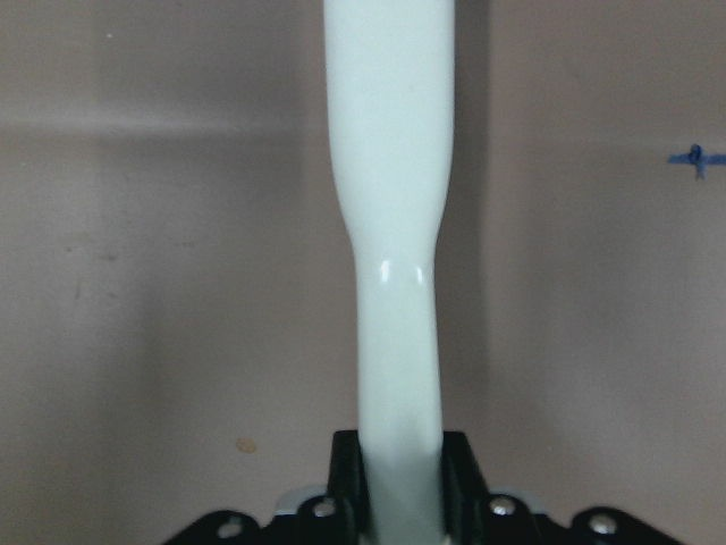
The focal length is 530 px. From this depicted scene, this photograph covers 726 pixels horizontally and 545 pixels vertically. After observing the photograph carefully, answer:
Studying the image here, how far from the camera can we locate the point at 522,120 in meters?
0.259

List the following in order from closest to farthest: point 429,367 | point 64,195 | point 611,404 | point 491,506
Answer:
point 491,506
point 429,367
point 64,195
point 611,404

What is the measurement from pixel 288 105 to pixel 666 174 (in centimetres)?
19.1

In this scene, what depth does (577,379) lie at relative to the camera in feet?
0.877

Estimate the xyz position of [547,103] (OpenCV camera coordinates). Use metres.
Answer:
(0.089, -0.084, 0.259)

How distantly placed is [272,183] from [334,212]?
0.107 ft

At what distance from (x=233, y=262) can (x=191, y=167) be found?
0.049 metres

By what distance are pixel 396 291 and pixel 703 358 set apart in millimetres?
208

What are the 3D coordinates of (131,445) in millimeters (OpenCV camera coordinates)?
(-114, 83, 255)

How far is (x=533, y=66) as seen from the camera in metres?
0.258

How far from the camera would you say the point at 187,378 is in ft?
0.837

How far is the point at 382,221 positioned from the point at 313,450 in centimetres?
15.0

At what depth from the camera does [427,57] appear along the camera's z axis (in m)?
0.153

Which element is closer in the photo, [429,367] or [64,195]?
[429,367]

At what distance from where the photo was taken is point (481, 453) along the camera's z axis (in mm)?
266

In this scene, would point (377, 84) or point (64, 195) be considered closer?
point (377, 84)

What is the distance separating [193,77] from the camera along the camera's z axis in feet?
0.813

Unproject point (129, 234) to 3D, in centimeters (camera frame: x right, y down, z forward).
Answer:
(-11.2, -1.9, 25.0)

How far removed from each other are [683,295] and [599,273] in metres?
0.046

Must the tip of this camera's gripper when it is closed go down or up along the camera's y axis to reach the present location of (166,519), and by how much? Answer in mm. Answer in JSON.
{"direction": "down", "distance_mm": 62}

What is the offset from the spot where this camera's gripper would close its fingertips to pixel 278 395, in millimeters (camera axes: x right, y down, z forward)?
(-55, 2, 98)

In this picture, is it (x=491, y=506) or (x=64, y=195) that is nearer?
(x=491, y=506)

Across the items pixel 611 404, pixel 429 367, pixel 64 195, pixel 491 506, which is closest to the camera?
pixel 491 506

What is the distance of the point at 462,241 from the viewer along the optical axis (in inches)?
10.24

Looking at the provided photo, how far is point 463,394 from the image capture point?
0.264 metres

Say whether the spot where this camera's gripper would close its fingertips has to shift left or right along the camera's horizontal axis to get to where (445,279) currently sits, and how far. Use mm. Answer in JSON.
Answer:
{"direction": "right", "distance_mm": 27}

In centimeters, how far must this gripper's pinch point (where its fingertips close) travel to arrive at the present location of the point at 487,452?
12.1
